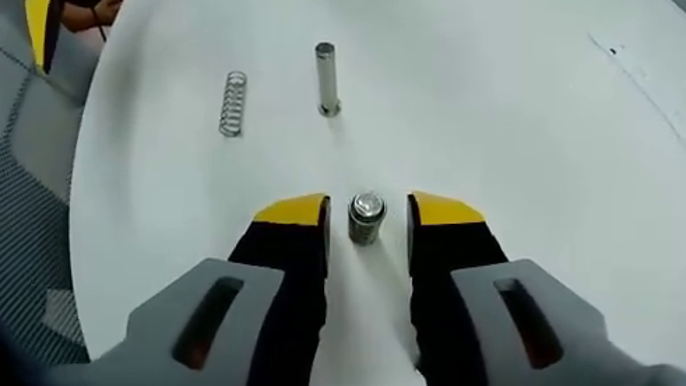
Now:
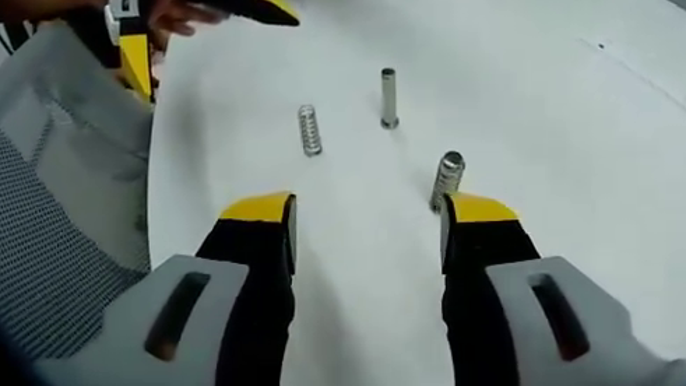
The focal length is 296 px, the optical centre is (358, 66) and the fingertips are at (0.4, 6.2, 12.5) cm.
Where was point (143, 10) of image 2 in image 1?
out of view
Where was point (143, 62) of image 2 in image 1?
[40, 24]
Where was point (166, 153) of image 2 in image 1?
[98, 115]
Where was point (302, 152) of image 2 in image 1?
[218, 131]
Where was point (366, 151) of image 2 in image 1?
[297, 139]
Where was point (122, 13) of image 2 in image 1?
out of view
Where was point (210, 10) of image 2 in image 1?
out of view
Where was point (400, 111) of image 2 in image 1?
[342, 94]
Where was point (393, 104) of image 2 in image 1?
[333, 87]
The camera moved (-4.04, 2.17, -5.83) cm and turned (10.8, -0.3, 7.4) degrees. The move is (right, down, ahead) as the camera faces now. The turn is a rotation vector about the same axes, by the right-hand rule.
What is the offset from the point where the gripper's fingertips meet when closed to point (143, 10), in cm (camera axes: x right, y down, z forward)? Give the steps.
In image 1: out of view, so can't triangulate
Estimated depth ≈ 18.9 cm
Right of the camera ≈ -17.3 cm
Down from the camera ≈ -4.5 cm
Offset = (right, down, depth) - fingertips = (-17.3, -4.5, 18.9) - (0.4, 6.2, 12.5) = (-17.7, -10.7, 6.4) cm
Would the fingertips close on that exact spot? no
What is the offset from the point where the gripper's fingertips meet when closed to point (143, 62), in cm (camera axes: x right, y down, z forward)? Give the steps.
In image 1: (40, 24)
Lens distortion: too large to triangulate
Estimated depth ≈ 15.5 cm
Right of the camera ≈ -14.0 cm
Down from the camera ≈ -0.3 cm
Offset = (right, down, depth) - fingertips = (-14.0, -0.3, 15.5) - (0.4, 6.2, 12.5) = (-14.4, -6.5, 3.0) cm
Would the fingertips close on that exact spot? no
